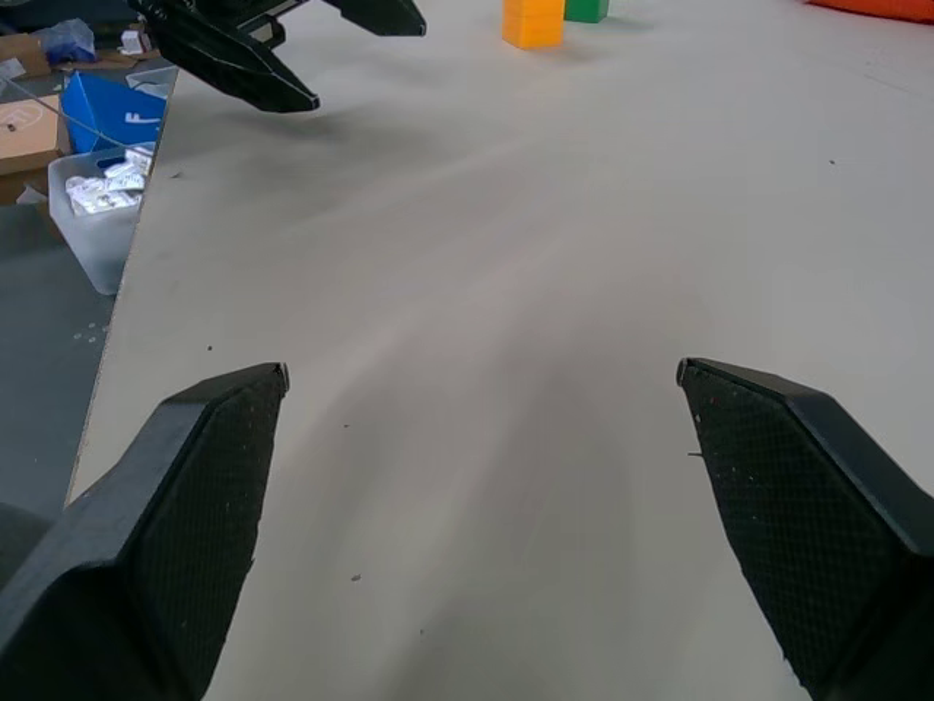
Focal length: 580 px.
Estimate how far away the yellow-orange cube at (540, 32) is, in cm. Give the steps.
True span ≈ 4.0 cm
Edge pixels: (502, 32), (562, 32)
Apparent span = 562 − 502 = 60 px
Depth = focal length × true span / apparent span = 580 × 4.0 / 60 = 38.7 cm
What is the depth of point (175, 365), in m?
0.158
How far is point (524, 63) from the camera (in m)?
0.357
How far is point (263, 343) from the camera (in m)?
0.163
